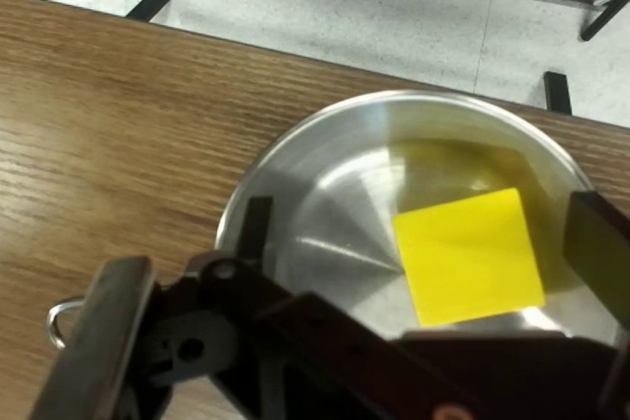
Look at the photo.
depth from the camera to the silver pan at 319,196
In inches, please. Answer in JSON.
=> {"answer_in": 7.9}
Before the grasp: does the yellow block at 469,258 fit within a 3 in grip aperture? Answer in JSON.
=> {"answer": true}
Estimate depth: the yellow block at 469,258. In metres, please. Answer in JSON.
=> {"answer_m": 0.174}
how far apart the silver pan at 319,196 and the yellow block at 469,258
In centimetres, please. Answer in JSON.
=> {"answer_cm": 5.8}
